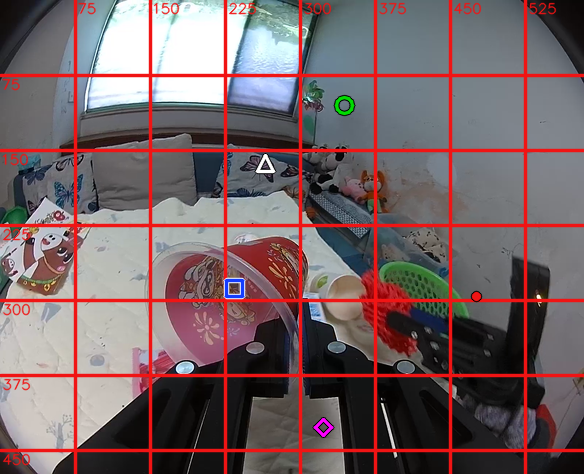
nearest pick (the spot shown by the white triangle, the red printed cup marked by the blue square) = red printed cup marked by the blue square
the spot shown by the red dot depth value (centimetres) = 80.8
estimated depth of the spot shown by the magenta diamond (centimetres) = 19.7
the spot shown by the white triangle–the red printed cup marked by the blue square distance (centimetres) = 125.6
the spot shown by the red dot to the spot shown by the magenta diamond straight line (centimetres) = 106.2
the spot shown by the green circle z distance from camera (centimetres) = 143.4
